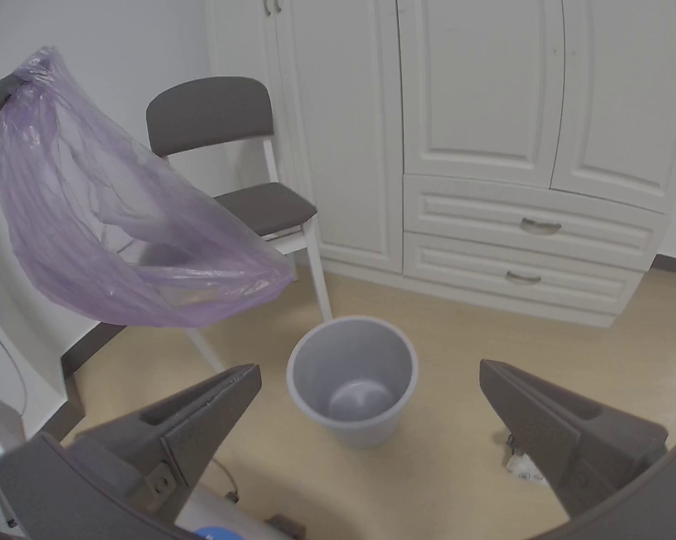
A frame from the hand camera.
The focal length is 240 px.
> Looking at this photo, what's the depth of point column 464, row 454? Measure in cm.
approx. 41.0 cm
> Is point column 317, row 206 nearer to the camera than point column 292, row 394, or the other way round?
point column 292, row 394
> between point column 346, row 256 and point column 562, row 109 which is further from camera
point column 346, row 256
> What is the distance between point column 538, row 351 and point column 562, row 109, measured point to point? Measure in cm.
approx. 66.6 cm
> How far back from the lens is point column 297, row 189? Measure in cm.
approx. 85.8 cm
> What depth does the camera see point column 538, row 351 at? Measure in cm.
approx. 55.5 cm
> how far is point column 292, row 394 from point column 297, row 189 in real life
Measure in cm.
approx. 70.1 cm
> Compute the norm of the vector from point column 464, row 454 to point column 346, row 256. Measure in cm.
approx. 74.0 cm
